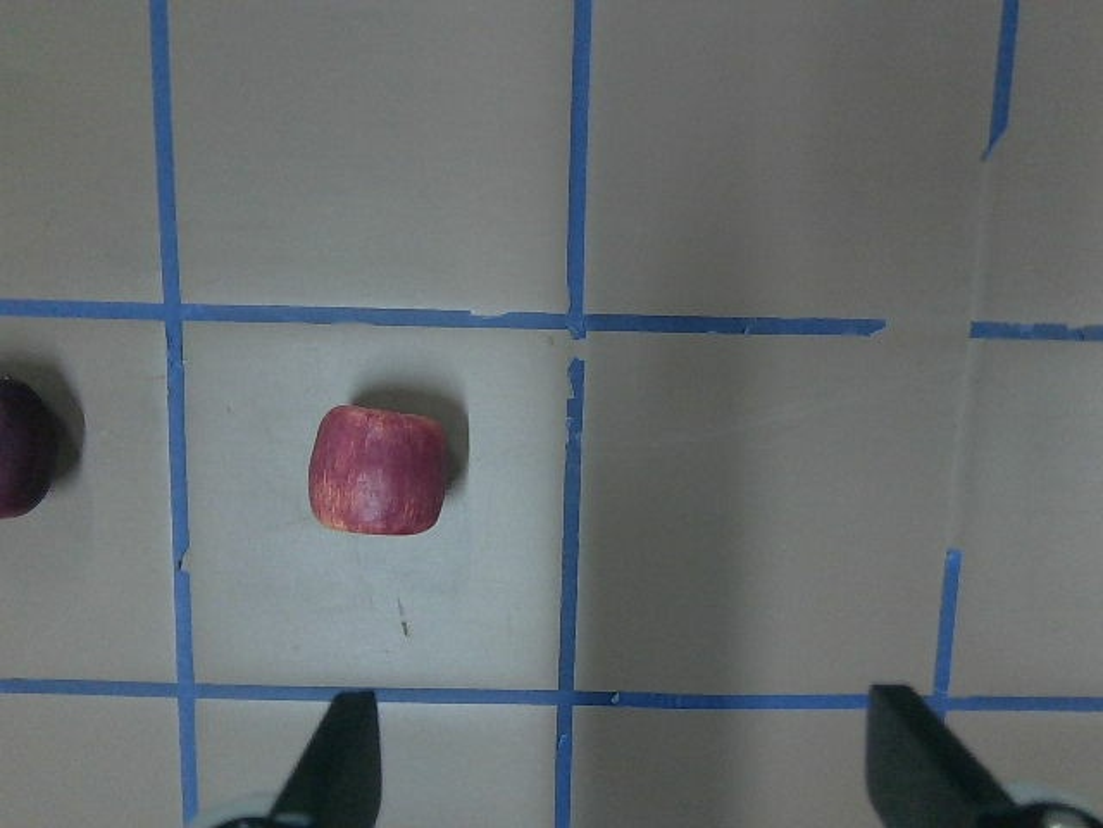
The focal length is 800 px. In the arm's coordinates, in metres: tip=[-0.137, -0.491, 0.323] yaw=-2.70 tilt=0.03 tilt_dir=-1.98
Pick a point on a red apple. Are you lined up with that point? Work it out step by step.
Red apple: at (376, 461)
Going straight down, the gripper lands at: (570, 459)
Error right in the image ~ -0.106 m
Error up in the image ~ 0.010 m
Image right, in the arm's axes = (cos(yaw), sin(yaw)) = (cos(-2.70), sin(-2.70)) = (-0.904, -0.427)
Image up, in the arm's axes = (-sin(yaw), cos(yaw)) = (0.427, -0.904)
Move = error right * image right + error up * image up = -0.106 * (-0.904, -0.427) + 0.010 * (0.427, -0.904) = (0.100, 0.036) m
Goal = tip + move = (-0.137, -0.491) + (0.100, 0.036) = (-0.037, -0.455) m
Distance to move = sqrt(0.100**2 + 0.036**2) = 0.106 m
Lined up (within 0.02 m)? 0.106 >= 0.02, so no
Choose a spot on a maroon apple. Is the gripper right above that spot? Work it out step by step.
Maroon apple: at (28, 435)
Going straight down, the gripper lands at: (570, 459)
Error right in the image ~ -0.308 m
Error up in the image ~ 0.025 m
Image right, in the arm's axes = (cos(yaw), sin(yaw)) = (cos(-2.70), sin(-2.70)) = (-0.904, -0.427)
Image up, in the arm's axes = (-sin(yaw), cos(yaw)) = (0.427, -0.904)
Move = error right * image right + error up * image up = -0.308 * (-0.904, -0.427) + 0.025 * (0.427, -0.904) = (0.289, 0.109) m
Goal = tip + move = (-0.137, -0.491) + (0.289, 0.109) = (0.152, -0.382) m
Distance to move = sqrt(0.289**2 + 0.109**2) = 0.309 m
Lined up (within 0.02 m)? 0.309 >= 0.02, so no
